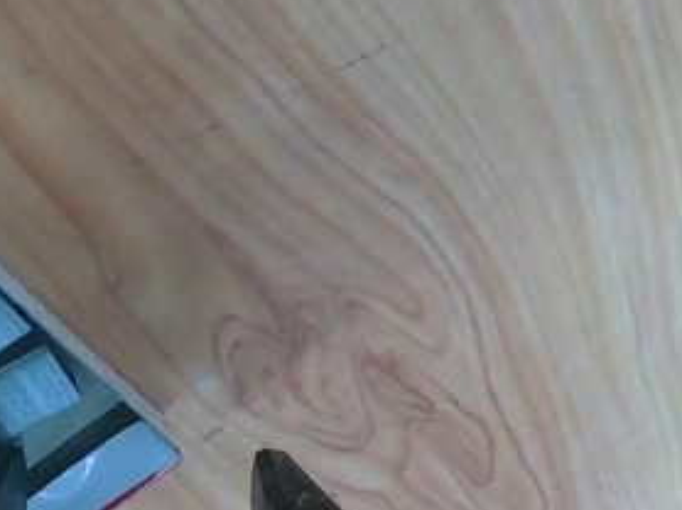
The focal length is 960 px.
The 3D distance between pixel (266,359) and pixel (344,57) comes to 5.1 cm.
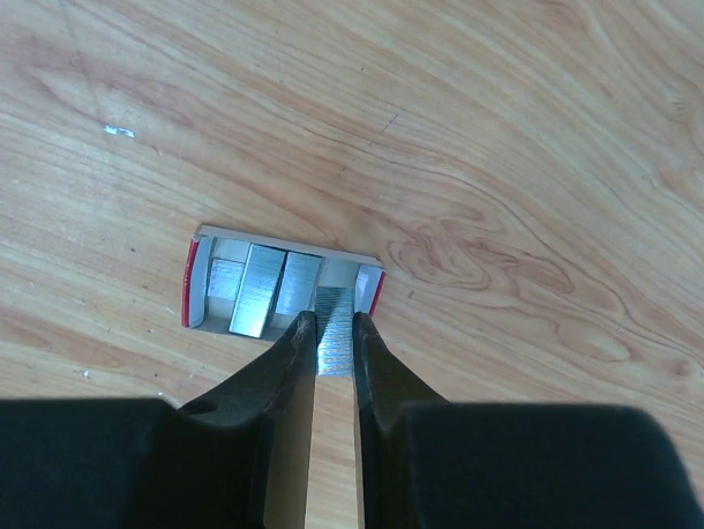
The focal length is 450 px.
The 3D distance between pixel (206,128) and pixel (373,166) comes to 5.7 cm.
